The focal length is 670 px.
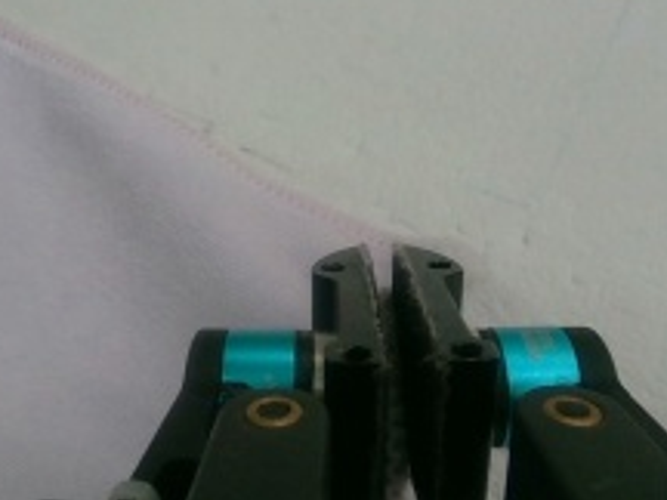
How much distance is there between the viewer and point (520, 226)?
0.143 metres

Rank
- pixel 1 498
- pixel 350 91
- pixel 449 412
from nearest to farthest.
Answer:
pixel 449 412 → pixel 1 498 → pixel 350 91

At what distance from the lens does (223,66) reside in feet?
0.562

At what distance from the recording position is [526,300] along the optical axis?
13.5 centimetres

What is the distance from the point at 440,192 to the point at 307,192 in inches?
1.15

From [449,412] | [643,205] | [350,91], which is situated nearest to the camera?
[449,412]

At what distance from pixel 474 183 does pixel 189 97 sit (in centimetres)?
7.2

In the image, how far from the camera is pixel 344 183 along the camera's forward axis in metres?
0.151

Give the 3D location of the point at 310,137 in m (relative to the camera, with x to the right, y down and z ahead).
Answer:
(-0.005, -0.026, 0.158)

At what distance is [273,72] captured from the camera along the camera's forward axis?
169 mm

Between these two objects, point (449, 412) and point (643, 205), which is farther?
point (643, 205)

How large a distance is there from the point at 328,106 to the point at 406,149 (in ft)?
0.073

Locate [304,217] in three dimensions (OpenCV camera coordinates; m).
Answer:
(-0.006, -0.007, 0.144)

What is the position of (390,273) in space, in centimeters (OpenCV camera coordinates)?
(1.1, 0.4, 12.7)

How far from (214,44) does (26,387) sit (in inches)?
3.81

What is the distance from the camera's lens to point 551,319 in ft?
0.434

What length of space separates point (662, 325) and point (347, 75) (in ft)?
0.298

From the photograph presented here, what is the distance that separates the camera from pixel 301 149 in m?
0.157

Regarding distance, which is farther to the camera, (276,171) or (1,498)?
(276,171)

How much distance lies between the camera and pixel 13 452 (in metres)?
0.125

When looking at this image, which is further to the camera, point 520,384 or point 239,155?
point 239,155

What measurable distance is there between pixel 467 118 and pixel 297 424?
10.9 cm

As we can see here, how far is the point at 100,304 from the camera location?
0.140 metres
